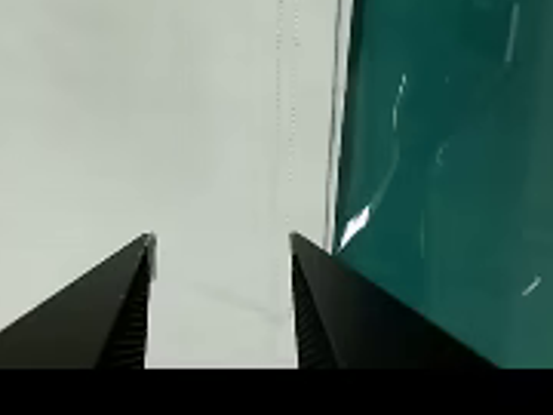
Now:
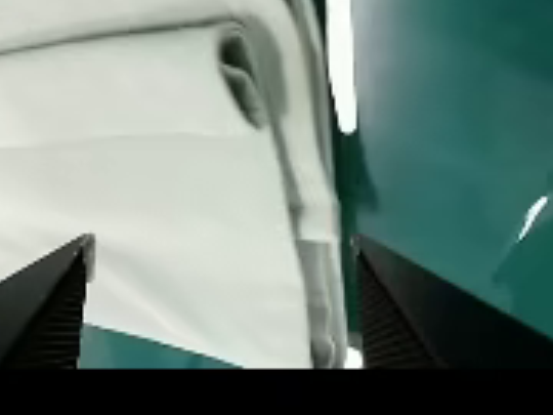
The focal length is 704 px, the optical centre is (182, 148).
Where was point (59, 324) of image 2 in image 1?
on the gripper
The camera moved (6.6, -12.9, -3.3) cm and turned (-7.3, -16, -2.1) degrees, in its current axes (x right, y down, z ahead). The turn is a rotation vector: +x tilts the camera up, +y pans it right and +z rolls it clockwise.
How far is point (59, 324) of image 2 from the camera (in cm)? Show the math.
In image 1: it moves with the camera, so can't triangulate
Depth ≈ 14.2 cm
